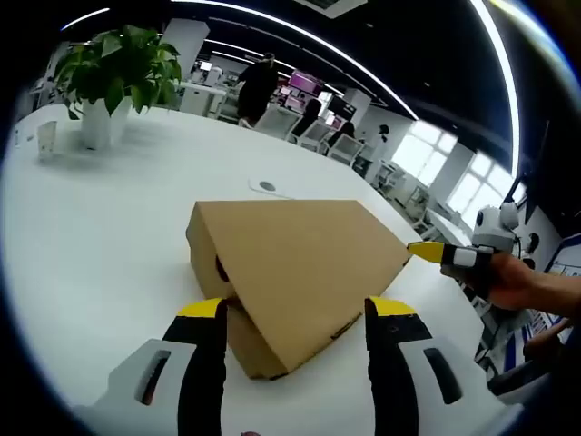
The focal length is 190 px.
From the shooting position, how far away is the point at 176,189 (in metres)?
0.292

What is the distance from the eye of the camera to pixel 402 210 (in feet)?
13.906

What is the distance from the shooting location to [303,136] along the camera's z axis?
8.185 ft

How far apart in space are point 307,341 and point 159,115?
895 millimetres

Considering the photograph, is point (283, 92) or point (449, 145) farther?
point (449, 145)

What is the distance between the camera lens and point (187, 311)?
0.282 feet

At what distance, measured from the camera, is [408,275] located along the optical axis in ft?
1.340

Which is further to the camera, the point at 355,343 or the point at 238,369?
the point at 355,343

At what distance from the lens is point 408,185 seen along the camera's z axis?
4.471 m

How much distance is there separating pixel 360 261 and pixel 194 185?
31.3 centimetres

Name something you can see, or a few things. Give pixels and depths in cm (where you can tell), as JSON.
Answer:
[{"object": "closed brown cardboard shoe box", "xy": [295, 263], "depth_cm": 15.4}, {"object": "potted green plant", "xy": [113, 76]}, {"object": "round grey disc", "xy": [267, 186], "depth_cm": 45.1}, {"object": "white table", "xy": [92, 236]}, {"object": "small white cup", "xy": [46, 140]}]

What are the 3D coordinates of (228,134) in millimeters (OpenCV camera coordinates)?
(-268, -316, 664)

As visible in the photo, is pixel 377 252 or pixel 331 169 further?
pixel 331 169

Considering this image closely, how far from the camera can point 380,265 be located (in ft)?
0.683

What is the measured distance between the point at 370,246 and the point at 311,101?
277.1cm

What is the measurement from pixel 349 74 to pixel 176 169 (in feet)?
20.424

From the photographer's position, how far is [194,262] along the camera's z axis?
18.1cm

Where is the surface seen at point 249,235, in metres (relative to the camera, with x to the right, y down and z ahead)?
(-0.040, 0.016, 0.157)
